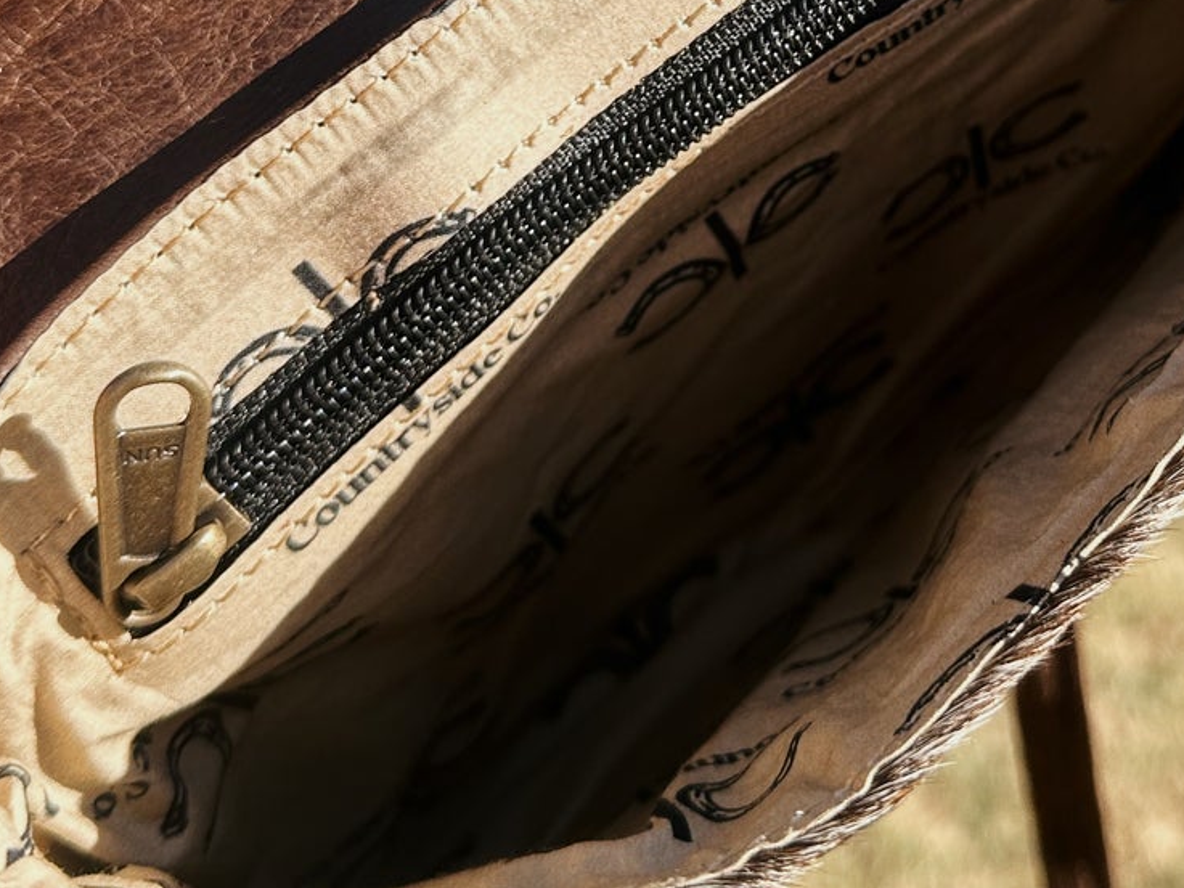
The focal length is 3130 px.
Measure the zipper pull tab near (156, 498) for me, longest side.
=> around 3 cm
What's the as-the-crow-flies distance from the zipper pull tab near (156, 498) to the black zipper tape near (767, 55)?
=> around 8 cm
